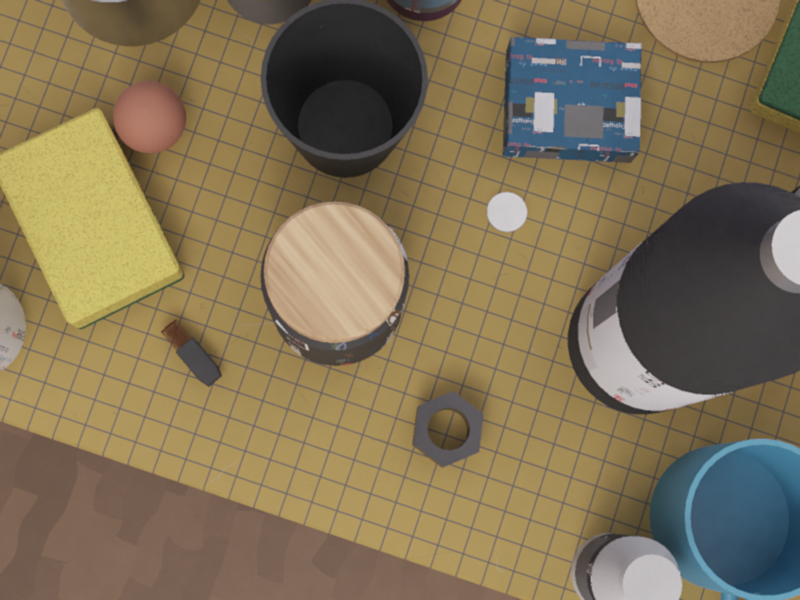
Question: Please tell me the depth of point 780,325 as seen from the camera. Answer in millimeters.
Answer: 554 millimetres

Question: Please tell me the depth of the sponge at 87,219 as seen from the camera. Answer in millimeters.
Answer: 791 millimetres

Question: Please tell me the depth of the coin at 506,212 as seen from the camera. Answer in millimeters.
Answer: 830 millimetres

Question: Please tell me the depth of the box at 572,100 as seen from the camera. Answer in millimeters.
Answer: 815 millimetres

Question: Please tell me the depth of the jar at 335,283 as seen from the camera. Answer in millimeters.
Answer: 708 millimetres

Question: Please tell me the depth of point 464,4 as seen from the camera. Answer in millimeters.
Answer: 850 millimetres

